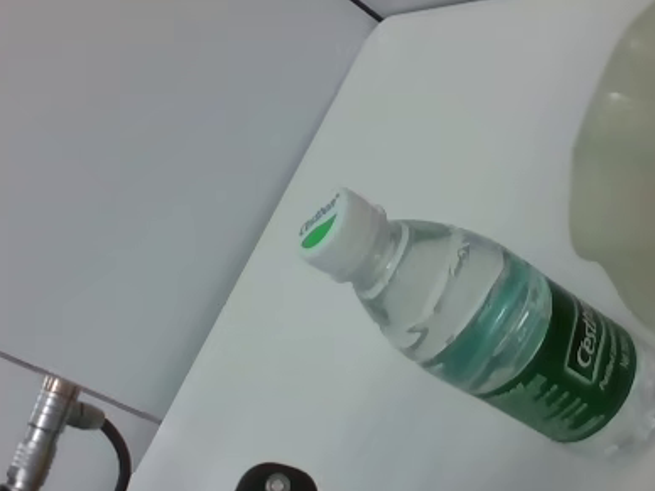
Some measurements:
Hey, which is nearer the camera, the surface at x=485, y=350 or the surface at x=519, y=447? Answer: The surface at x=485, y=350
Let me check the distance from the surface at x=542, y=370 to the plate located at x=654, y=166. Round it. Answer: Approx. 13 centimetres
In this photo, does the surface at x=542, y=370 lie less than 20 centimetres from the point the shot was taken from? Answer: No
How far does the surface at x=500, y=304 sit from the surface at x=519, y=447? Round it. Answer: Approx. 14 centimetres
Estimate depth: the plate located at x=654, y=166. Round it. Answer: Approx. 47 centimetres
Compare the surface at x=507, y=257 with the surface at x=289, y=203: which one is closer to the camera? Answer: The surface at x=507, y=257
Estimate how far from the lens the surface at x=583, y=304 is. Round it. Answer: Approx. 43 centimetres
